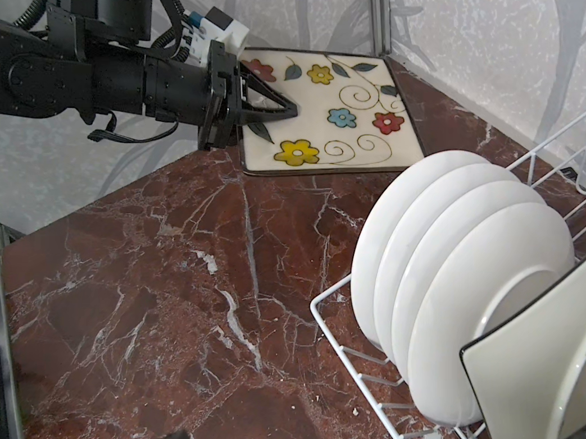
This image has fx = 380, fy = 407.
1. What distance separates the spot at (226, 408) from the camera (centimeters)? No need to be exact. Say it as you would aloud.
forty-one centimetres
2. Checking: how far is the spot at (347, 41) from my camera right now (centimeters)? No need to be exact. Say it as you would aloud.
seventy-eight centimetres
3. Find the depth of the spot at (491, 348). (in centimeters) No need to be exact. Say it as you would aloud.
seventeen centimetres
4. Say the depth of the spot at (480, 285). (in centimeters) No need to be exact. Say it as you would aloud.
twenty-five centimetres
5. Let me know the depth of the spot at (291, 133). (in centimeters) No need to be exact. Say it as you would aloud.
forty-five centimetres
